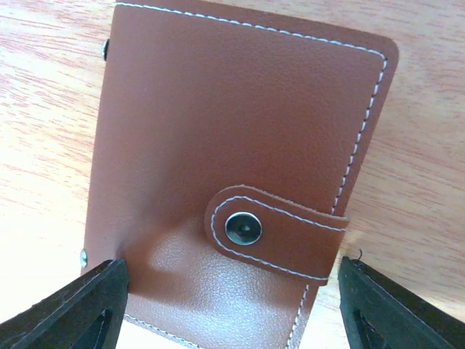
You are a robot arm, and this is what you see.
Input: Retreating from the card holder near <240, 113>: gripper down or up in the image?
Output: down
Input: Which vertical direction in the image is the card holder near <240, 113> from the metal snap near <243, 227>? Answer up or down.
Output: up
